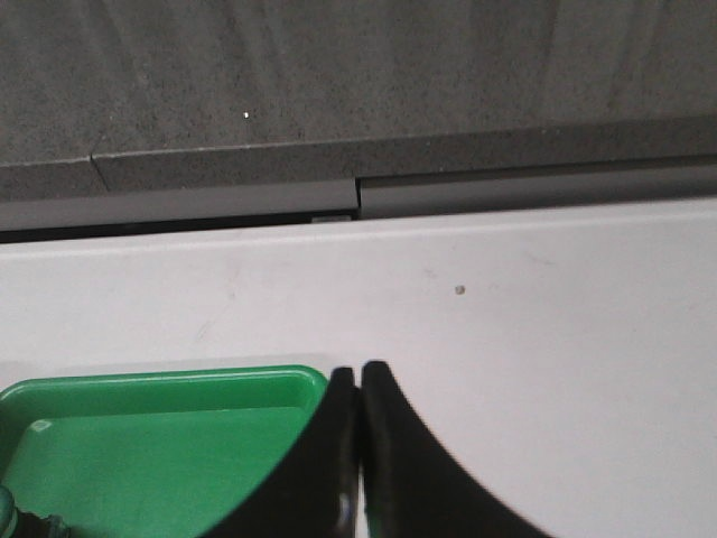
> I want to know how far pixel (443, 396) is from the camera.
404 mm.
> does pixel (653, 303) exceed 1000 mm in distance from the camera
No.
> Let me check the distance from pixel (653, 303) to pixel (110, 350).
442 mm.
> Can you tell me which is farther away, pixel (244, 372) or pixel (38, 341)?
Pixel (38, 341).
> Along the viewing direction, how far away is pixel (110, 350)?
457 mm.
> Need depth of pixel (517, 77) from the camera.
515 mm.
